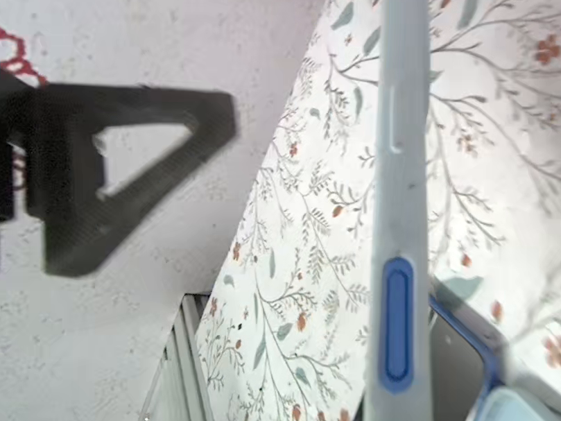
1. How big is the depth gap between the surface at (324, 118) and the surface at (18, 130), in millimeters?
183 millimetres
2. How big is the depth gap between the surface at (453, 182) and the surface at (409, 122), in millimeters?
141 millimetres
3. How big is the depth gap between the surface at (493, 195) and the surface at (202, 158), in millimeters?
39 millimetres
4. How far does the surface at (370, 3) lie from the point of view of this shot, in millimeters?
348 millimetres
